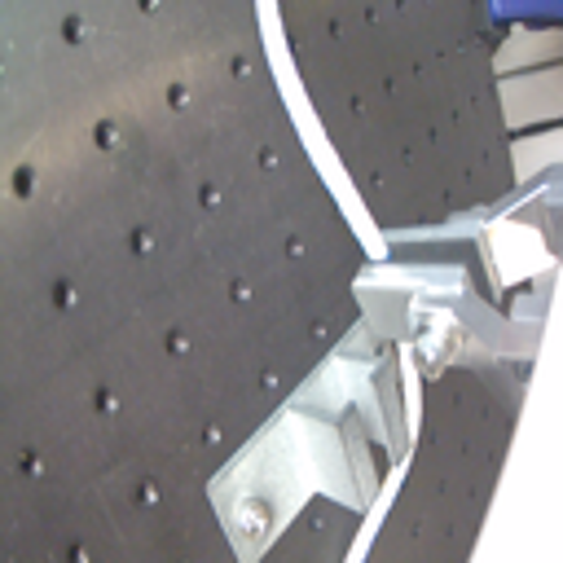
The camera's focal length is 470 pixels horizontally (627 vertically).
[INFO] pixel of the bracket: column 314, row 455
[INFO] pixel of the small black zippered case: Can't see any small black zippered case
